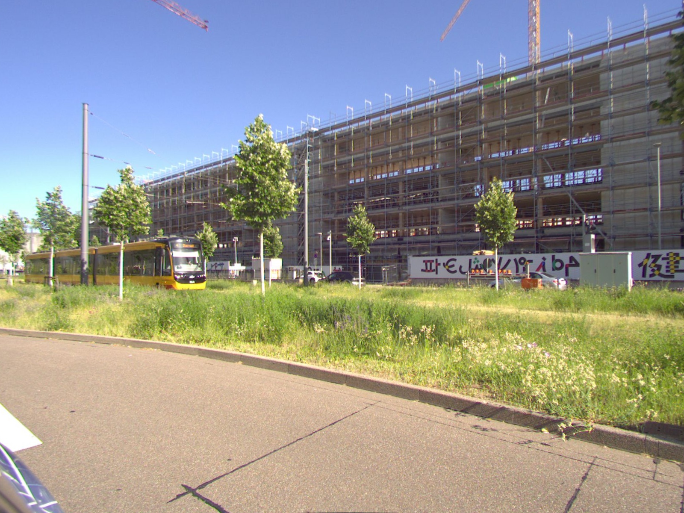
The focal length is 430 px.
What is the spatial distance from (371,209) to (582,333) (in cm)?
4743

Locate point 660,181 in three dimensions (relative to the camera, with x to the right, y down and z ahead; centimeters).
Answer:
(2496, -569, 3281)

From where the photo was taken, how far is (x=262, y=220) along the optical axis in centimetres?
1164

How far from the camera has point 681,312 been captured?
1262 cm

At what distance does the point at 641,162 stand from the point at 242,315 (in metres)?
38.5

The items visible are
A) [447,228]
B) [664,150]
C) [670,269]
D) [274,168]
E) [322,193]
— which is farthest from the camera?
[322,193]

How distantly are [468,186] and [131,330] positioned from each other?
40.3 metres

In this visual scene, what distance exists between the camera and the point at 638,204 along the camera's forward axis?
115 feet

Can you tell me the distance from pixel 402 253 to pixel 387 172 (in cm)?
1379

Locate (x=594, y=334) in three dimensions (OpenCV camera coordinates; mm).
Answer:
(5149, 1558, 8585)

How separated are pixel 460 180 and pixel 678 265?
21.7 meters

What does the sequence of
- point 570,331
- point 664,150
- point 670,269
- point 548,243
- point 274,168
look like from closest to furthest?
point 570,331 → point 274,168 → point 670,269 → point 664,150 → point 548,243

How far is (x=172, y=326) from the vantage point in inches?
345

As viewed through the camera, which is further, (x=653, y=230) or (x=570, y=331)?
(x=653, y=230)

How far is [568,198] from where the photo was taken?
40.2 m

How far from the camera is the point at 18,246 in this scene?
32.1m

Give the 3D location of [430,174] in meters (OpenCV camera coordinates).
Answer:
(10.00, -8.95, 47.77)

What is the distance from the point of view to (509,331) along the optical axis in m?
8.52

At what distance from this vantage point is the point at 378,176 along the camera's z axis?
177ft

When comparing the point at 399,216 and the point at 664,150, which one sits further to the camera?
the point at 399,216

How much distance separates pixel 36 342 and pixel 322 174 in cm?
5390

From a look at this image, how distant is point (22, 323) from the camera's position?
1027 cm

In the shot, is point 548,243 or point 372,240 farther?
point 548,243
